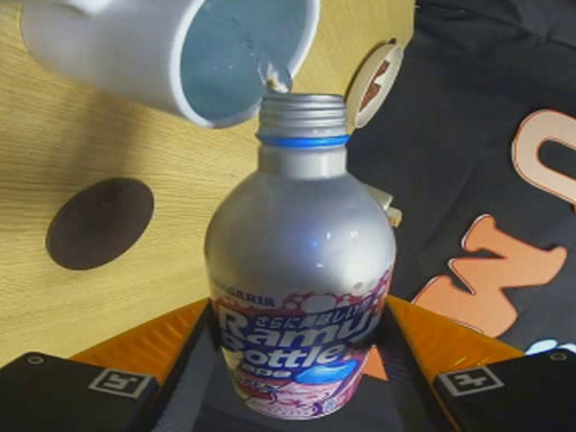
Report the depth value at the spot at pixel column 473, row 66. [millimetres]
That's 678 millimetres.
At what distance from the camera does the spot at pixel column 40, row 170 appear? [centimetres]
Looks like 15.9 centimetres.
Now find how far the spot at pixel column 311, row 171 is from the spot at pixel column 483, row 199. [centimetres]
Around 74.1 centimetres, point to point.
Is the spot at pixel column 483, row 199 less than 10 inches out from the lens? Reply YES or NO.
NO.
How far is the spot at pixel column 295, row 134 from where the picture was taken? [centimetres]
The camera is 10.1 centimetres from the spot at pixel column 295, row 134.
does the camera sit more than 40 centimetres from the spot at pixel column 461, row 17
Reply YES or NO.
YES.
